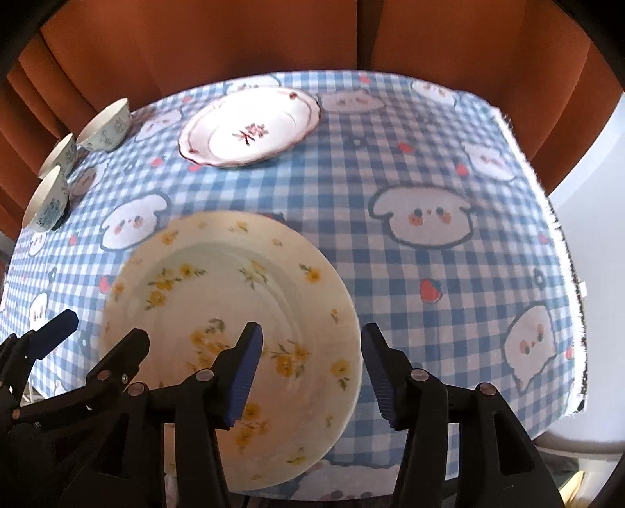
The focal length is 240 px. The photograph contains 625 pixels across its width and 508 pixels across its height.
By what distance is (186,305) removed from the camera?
17.3cm

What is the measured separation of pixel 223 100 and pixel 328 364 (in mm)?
359

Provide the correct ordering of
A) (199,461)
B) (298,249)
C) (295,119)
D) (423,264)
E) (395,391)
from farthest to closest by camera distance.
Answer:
(295,119)
(423,264)
(298,249)
(395,391)
(199,461)

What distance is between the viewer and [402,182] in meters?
0.240

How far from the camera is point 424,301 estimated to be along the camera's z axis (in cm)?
19.2

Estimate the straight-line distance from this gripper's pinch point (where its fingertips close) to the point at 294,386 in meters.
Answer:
0.048

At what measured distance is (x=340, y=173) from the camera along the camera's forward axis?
246mm

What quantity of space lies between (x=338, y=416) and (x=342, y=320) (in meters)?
0.062

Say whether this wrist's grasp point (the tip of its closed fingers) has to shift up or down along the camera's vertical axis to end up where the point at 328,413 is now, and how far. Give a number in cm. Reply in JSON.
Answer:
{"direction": "down", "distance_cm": 5.3}

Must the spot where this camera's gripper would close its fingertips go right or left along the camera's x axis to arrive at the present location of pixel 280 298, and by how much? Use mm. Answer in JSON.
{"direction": "left", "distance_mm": 22}

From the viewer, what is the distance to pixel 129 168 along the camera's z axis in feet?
0.905

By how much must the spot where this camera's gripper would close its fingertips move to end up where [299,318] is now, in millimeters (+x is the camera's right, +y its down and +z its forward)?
(-8, -2, 31)

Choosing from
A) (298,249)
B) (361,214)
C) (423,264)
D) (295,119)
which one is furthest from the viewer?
(295,119)

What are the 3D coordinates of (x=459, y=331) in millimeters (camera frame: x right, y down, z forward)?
(134, 57, 180)

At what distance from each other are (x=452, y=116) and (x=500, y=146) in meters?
0.102

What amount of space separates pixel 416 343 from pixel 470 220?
15.3 cm

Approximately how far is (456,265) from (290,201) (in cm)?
17.6

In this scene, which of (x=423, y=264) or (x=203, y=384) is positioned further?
(x=423, y=264)

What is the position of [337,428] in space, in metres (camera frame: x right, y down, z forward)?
(0.017, 0.098, 0.123)

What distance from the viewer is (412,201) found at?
0.755ft

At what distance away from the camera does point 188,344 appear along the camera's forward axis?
166 millimetres

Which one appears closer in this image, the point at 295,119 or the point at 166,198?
the point at 166,198

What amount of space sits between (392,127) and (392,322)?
262mm

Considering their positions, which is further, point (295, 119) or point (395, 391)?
point (295, 119)

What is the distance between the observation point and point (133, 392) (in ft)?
0.200

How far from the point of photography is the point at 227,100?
0.896 ft

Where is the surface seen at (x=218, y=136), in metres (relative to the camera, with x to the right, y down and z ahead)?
(-0.123, -0.177, 0.271)
